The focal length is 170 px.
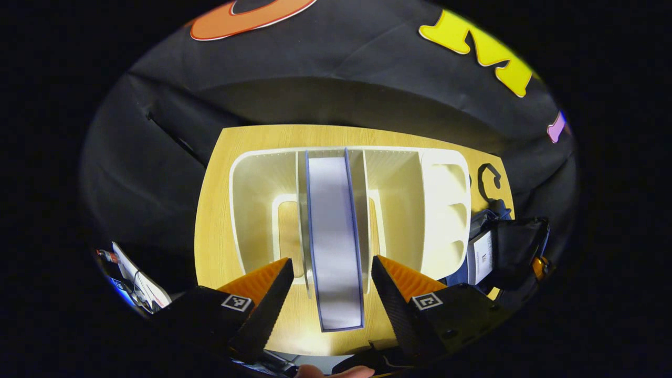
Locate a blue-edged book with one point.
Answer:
[333,236]

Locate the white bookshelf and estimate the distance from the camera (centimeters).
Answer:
[252, 184], 19.7 centimeters

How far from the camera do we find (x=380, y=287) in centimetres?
10.9

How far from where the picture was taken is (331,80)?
9.40 inches

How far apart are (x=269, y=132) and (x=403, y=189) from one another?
1.057 feet

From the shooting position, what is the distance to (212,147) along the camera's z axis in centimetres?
44.7

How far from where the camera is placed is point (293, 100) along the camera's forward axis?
28.9 centimetres

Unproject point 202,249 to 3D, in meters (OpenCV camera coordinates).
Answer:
(-0.276, 0.139, 0.245)

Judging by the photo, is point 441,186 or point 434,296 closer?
point 434,296

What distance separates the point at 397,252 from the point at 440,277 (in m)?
0.093

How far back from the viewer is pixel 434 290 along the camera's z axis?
0.071 metres

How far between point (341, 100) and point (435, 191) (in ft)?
0.861

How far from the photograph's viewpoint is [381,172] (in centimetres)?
23.5

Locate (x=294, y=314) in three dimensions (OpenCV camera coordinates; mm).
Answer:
(-82, 279, 238)

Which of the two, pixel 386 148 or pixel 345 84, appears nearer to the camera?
pixel 386 148

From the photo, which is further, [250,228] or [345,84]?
[345,84]

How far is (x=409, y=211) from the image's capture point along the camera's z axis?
21.5 cm

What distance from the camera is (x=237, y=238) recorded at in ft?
0.473

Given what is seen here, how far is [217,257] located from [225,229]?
0.233 ft
